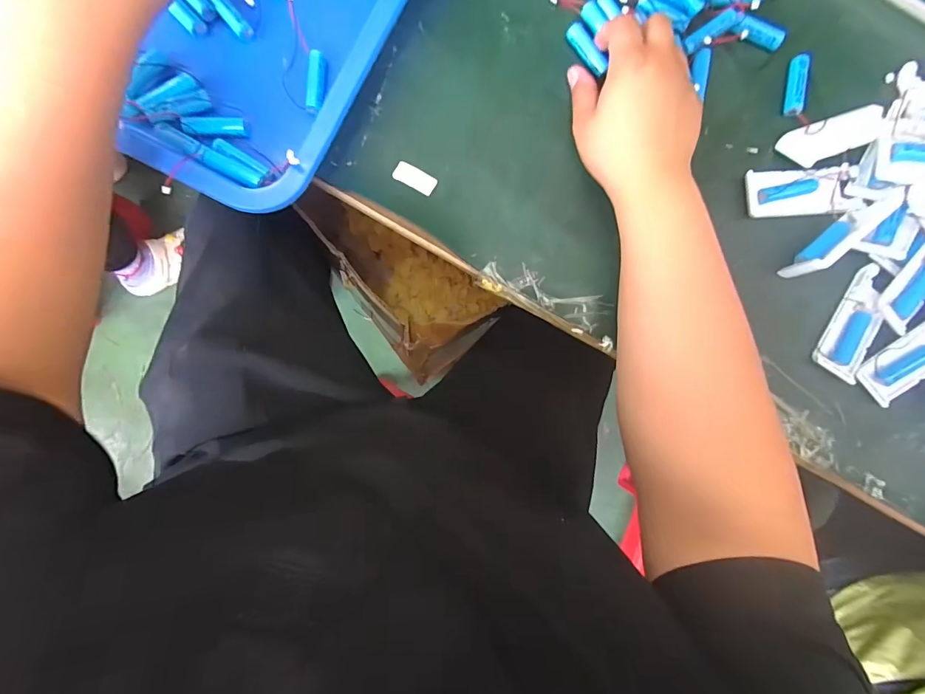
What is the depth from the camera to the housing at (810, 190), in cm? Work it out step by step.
Edge pixels: (746, 208), (862, 199)
Real size parallel to the image plane ≈ 10.3 cm
Size in pixels = √((862 - 746)² + (208 - 199)²) = 116 px
Focal length ≈ 420 px
Distance from the camera = focal length · real size / size in pixels = 420 · 10.3 / 116 = 37.3 cm
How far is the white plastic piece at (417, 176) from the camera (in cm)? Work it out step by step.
Edge pixels: (395, 167), (434, 189)
Real size parallel to the image plane ≈ 3.9 cm
Size in pixels = √((434 - 395)² + (189 - 167)²) = 45 px
Distance from the camera = focal length · real size / size in pixels = 420 · 3.9 / 45 = 36.4 cm
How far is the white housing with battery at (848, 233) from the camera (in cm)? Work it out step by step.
Edge pixels: (793, 278), (898, 188)
Real size parallel to the image plane ≈ 12.1 cm
Size in pixels = √((898 - 793)² + (278 - 188)²) = 138 px
Distance from the camera = focal length · real size / size in pixels = 420 · 12.1 / 138 = 36.8 cm
